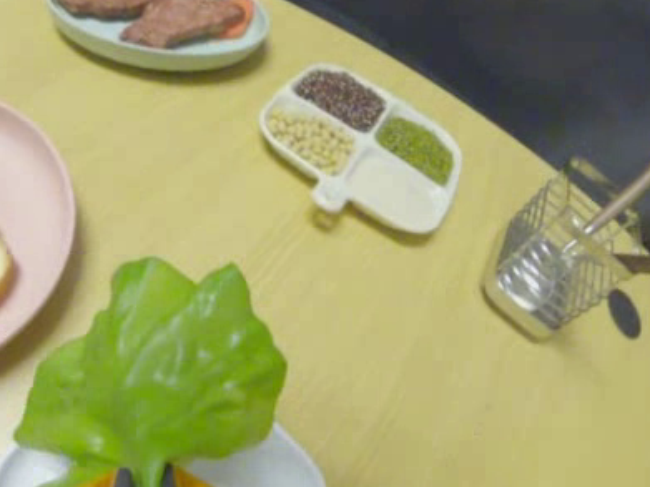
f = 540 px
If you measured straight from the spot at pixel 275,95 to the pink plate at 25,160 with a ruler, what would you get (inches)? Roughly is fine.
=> 8 inches
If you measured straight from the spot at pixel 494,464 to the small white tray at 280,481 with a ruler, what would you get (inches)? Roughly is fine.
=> 6 inches
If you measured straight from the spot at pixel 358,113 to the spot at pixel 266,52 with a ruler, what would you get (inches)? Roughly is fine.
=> 5 inches
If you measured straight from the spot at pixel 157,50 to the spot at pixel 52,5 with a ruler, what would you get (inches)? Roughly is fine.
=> 5 inches
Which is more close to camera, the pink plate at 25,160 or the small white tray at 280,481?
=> the small white tray
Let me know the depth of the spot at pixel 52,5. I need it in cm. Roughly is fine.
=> 39 centimeters
